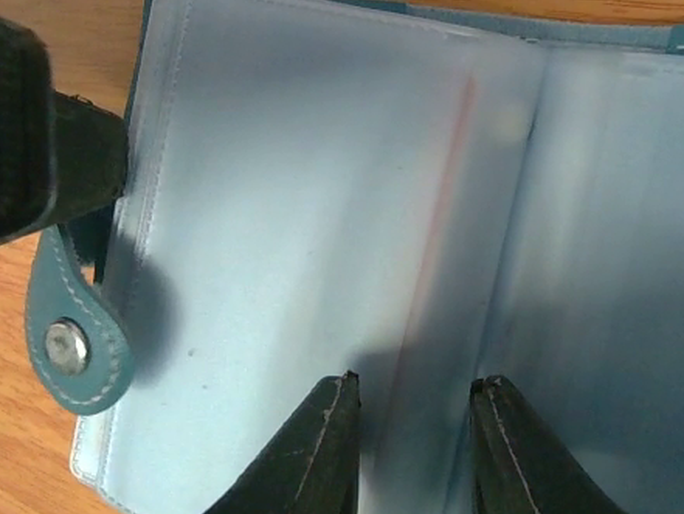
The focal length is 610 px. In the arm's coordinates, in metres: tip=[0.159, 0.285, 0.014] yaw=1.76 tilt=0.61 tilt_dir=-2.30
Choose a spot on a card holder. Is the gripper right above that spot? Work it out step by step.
Card holder: pixel (261, 184)
Going straight down, the gripper lands at: (415, 410)
Offset right in the picture ≈ -0.024 m
Offset up in the picture ≈ 0.036 m
Picture right, in the arm's axes = (cos(yaw), sin(yaw)) = (cos(1.76), sin(1.76)) = (-0.188, 0.982)
Picture up, in the arm's axes = (-sin(yaw), cos(yaw)) = (-0.982, -0.188)
Move = offset right × picture right + offset up × picture up = -0.024 × (-0.188, 0.982) + 0.036 × (-0.982, -0.188) = (-0.031, -0.030) m
New position = tip + move = (0.159, 0.285) + (-0.031, -0.030) = (0.128, 0.255) m
Distance to move = √((-0.031)² + (-0.030)²) = 0.043 m
Lined up (within 0.02 m)? 0.043 ≥ 0.02, so no
